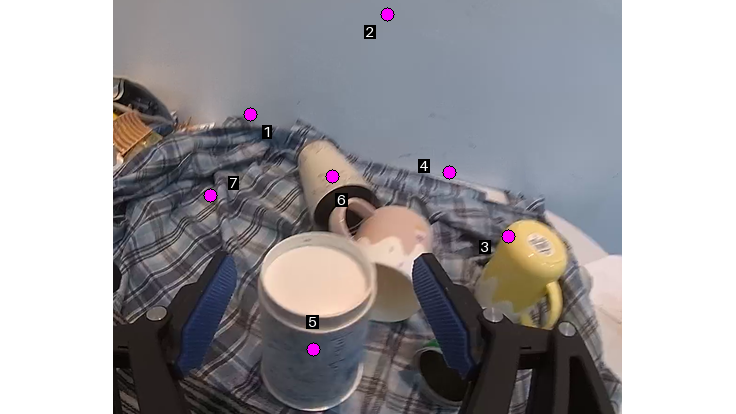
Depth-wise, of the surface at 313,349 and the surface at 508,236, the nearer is the surface at 313,349.
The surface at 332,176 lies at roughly 32.9 centimeters from the camera.
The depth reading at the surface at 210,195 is 38.8 centimeters.
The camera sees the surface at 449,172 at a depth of 53.7 centimeters.
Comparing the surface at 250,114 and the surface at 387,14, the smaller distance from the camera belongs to the surface at 387,14.
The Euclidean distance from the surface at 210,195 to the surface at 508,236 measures 40.4 centimeters.
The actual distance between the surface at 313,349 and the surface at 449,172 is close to 46.3 centimeters.
